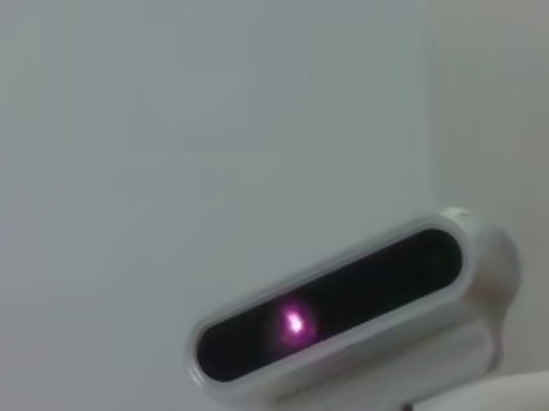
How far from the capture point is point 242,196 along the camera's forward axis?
2.545 ft

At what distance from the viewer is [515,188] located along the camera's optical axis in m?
1.83

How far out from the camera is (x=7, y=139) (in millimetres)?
797

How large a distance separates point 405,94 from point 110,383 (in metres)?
0.26

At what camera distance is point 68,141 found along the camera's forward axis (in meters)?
0.79

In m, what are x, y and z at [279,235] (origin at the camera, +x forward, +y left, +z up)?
(0.773, -0.003, -0.018)

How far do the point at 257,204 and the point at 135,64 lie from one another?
0.394 feet

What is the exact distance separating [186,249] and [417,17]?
0.20m

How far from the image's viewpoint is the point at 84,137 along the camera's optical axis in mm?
790

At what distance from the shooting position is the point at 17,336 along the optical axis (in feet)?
2.61

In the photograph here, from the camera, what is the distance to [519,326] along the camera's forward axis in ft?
5.94

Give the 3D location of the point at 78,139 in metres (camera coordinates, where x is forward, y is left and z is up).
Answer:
(0.791, 0.126, 0.042)

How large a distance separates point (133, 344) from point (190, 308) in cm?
4.4

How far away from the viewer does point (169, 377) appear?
786mm

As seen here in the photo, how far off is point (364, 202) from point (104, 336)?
0.19 m

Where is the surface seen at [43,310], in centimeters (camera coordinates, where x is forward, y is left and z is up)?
(79.4, 14.8, -6.7)

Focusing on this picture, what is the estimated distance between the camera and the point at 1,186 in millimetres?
797

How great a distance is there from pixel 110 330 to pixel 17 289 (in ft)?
0.22
